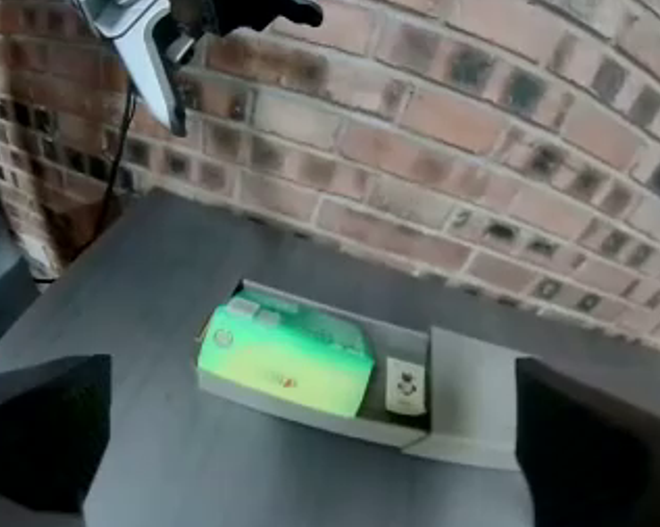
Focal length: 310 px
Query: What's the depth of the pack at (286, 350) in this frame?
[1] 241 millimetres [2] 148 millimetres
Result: 1
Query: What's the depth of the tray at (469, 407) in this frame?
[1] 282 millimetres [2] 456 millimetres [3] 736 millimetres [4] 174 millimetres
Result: 1
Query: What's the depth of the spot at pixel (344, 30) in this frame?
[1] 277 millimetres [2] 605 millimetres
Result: 1
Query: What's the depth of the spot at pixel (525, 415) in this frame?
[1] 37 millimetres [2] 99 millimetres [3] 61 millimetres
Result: 2
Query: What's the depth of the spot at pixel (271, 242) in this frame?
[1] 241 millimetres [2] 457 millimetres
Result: 2
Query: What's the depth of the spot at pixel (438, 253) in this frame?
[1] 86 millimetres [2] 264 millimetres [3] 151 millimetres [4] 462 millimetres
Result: 4
